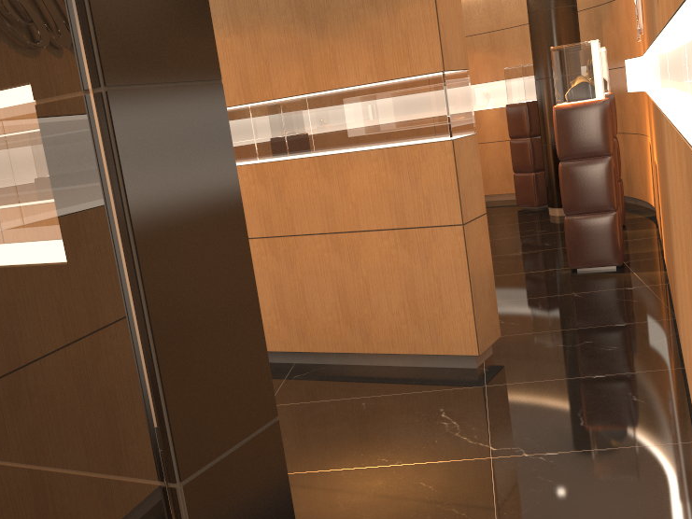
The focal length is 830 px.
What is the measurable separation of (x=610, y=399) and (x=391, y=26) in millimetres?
2481

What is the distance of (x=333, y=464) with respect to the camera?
4.12m

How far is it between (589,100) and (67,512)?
21.1 feet

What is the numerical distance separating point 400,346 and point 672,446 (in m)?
2.02

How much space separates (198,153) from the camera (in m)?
1.95

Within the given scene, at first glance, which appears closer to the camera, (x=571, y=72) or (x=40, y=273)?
(x=40, y=273)

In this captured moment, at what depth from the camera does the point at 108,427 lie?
5.49 feet

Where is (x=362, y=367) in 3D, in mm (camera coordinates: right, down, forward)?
(114, 730, 5612)

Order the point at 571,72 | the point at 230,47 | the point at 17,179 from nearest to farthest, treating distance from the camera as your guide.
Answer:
the point at 17,179
the point at 230,47
the point at 571,72

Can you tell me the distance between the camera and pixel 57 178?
159 centimetres

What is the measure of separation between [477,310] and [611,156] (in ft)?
9.09

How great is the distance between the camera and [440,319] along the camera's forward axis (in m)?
5.23

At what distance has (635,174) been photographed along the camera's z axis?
10495 mm

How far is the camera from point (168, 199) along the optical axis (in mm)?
1853

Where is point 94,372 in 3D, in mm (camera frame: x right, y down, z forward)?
(-498, 225, 1646)

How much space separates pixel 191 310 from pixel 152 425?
27cm

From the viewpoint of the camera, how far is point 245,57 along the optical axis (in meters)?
5.51

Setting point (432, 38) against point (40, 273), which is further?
point (432, 38)

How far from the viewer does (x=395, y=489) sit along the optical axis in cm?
375

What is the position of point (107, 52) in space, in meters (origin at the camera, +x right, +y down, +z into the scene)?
(-0.49, -0.43, 1.71)

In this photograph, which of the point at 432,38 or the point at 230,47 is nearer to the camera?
the point at 432,38

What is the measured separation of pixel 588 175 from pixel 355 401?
3.44 meters

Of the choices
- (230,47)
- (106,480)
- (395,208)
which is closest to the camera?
(106,480)
